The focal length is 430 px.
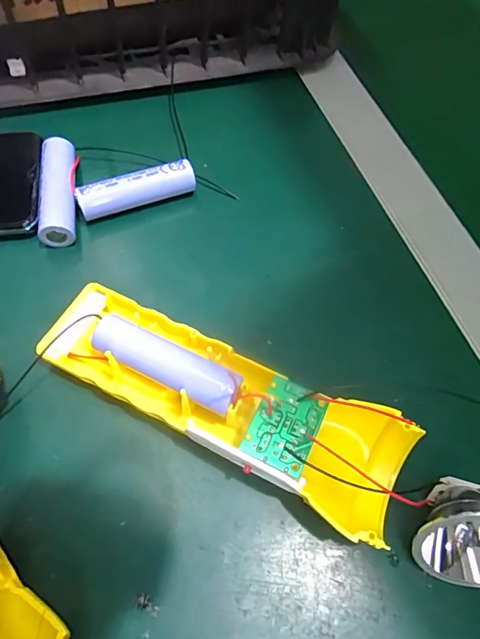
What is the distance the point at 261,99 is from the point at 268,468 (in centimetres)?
25.8

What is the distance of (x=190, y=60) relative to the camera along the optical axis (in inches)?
11.93

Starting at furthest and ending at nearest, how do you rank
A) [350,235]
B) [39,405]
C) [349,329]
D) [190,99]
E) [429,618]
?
[190,99]
[350,235]
[349,329]
[39,405]
[429,618]

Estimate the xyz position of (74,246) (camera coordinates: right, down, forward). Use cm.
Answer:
(-9.2, -4.0, 23.9)

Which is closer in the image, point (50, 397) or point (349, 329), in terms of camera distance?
point (50, 397)

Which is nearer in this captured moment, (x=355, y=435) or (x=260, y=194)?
(x=355, y=435)

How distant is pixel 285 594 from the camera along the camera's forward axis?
170 mm

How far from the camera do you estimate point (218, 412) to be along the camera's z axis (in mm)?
176

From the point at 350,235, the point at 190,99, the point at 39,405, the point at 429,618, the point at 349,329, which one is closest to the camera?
the point at 429,618

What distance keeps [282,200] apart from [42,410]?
0.175 m

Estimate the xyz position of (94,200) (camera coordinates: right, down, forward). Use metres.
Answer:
(-0.079, -0.065, 0.235)

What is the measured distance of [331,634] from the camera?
164mm

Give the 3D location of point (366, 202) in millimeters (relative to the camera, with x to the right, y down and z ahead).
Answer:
(78, -73, 267)

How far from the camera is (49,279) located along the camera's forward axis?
9.11 inches

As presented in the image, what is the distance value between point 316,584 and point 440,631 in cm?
5.0

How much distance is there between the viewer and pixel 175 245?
0.823ft

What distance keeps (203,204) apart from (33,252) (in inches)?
3.91

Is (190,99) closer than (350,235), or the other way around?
(350,235)

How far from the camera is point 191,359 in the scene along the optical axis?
180 millimetres

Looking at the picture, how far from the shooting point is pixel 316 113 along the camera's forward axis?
303mm

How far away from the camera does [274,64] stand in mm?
313

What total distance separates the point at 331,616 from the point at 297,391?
87 millimetres

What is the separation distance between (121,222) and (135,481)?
144 mm
